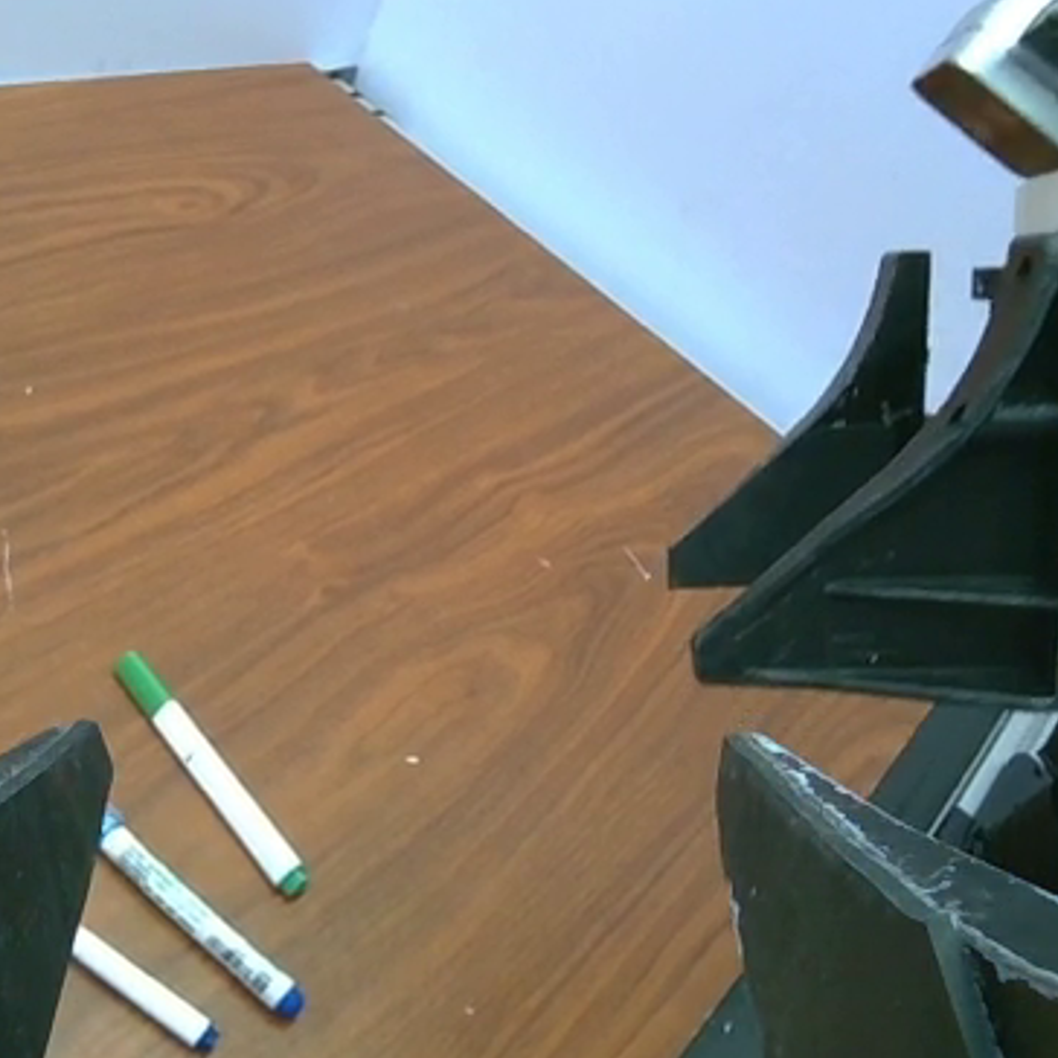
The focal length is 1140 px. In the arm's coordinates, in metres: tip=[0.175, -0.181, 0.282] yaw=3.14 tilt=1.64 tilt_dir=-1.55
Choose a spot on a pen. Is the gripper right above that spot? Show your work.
Pen: pixel (260, 835)
Spot straight below the gripper: below the picture
Gap right in the picture ≈ 0.021 m
Gap up in the picture ≈ 0.153 m
Picture right, in the arm's axes = (cos(yaw), sin(yaw)) = (cos(3.14), sin(3.14)) = (-1.000, 0.002)
Picture up, in the arm's axes = (-sin(yaw), cos(yaw)) = (-0.002, -1.000)
Move = gap right × picture right + gap up × picture up = 0.021 × (-1.000, 0.002) + 0.153 × (-0.002, -1.000) = (-0.021, -0.153) m
New position = tip + move = (0.175, -0.181) + (-0.021, -0.153) = (0.154, -0.334) m
Length of the move = √((-0.021)² + (-0.153)²) = 0.154 m
Lined up (within 0.02 m)? 0.154 ≥ 0.02, so no
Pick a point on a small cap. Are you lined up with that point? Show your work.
Small cap: pixel (138, 675)
Spot straight below the gripper: below the picture
Gap right in the picture ≈ -0.038 m
Gap up in the picture ≈ 0.215 m
Picture right, in the arm's axes = (cos(yaw), sin(yaw)) = (cos(3.14), sin(3.14)) = (-1.000, 0.002)
Picture up, in the arm's axes = (-sin(yaw), cos(yaw)) = (-0.002, -1.000)
Move = gap right × picture right + gap up × picture up = -0.038 × (-1.000, 0.002) + 0.215 × (-0.002, -1.000) = (0.038, -0.215) m
New position = tip + move = (0.175, -0.181) + (0.038, -0.215) = (0.213, -0.396) m
Length of the move = √(0.038² + (-0.215)²) = 0.218 m
Lined up (within 0.02 m)? 0.218 ≥ 0.02, so no
